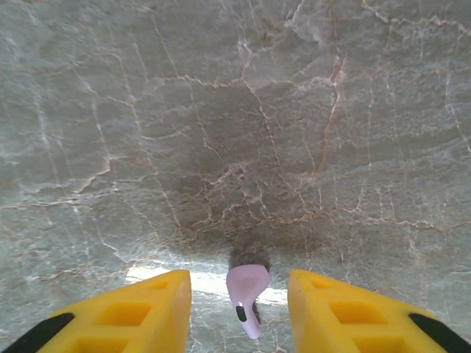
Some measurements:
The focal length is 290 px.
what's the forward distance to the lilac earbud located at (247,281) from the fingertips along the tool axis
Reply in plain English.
The forward offset of the lilac earbud located at (247,281) from the gripper's fingertips along the tool axis is 1.0cm.

